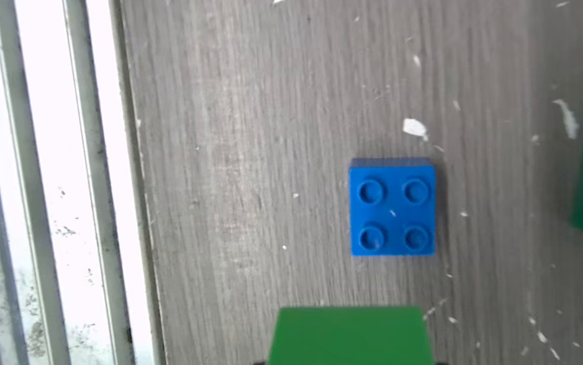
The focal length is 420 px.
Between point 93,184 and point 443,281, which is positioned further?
point 93,184

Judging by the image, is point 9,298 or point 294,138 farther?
point 9,298

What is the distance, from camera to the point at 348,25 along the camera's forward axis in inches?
6.31

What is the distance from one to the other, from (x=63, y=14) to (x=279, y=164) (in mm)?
106

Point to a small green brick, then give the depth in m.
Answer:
(351,344), 0.079 m

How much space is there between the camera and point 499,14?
5.77 inches

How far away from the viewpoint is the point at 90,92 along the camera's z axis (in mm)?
190

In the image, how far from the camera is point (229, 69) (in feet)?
0.572

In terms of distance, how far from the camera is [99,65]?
18.6cm

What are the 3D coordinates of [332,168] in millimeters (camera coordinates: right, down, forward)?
(18, -6, 172)

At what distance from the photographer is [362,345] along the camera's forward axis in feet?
0.257

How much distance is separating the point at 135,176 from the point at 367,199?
103mm

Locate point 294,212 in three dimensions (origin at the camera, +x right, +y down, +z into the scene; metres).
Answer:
(0.002, 0.011, 0.179)

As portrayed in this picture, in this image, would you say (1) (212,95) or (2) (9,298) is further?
(2) (9,298)

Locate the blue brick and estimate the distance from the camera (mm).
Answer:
(393,206), 150 mm

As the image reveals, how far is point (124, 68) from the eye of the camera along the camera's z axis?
18.5 centimetres

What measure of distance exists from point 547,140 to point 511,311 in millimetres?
69

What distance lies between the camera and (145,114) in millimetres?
186

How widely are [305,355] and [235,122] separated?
0.380 ft
